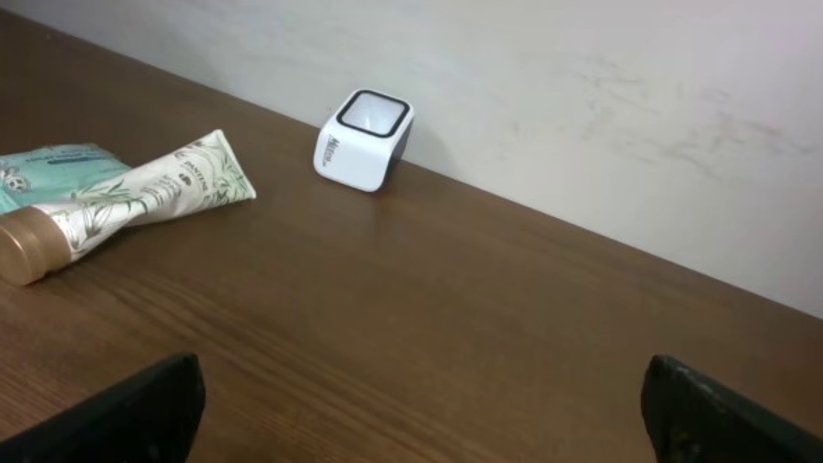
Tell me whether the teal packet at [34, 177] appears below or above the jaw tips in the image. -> The teal packet at [34, 177] appears above the jaw tips in the image.
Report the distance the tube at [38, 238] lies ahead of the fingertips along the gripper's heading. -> Estimated 18.6 centimetres.
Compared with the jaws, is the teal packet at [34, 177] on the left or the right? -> Going by the photo, left.
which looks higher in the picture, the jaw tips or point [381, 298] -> Point [381, 298] is higher in the picture.
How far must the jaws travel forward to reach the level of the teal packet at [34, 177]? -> 25.5 centimetres.
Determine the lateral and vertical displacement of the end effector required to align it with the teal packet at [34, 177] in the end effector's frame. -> It's 30.5 centimetres left and 5.0 centimetres down in the gripper's frame.
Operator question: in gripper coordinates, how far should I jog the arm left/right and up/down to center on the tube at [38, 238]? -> The in-plane displacement from the gripper axis to the tube at [38, 238] amounts to 25.3 centimetres left and 6.7 centimetres down.
